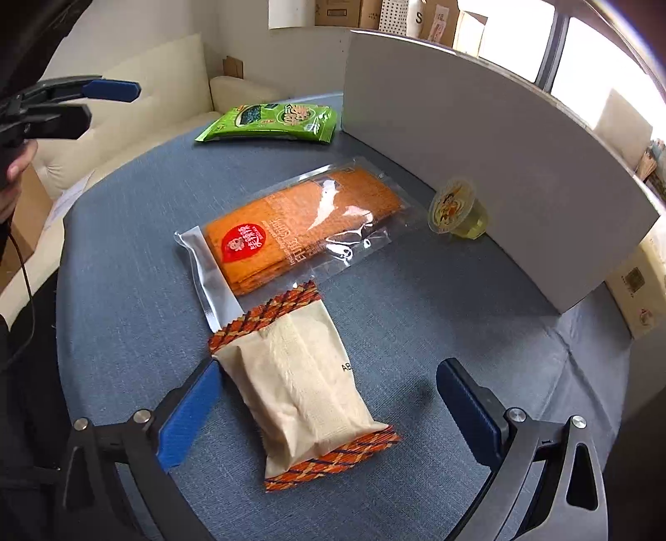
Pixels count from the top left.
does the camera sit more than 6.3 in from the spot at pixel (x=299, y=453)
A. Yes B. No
B
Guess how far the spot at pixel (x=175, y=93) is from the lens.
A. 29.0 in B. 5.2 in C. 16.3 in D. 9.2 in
A
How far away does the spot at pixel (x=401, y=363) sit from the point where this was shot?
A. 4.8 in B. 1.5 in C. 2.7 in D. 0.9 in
A
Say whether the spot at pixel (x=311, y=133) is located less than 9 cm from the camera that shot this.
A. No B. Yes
A
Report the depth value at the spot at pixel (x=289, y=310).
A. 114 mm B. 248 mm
A
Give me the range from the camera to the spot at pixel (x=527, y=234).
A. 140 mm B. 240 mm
A
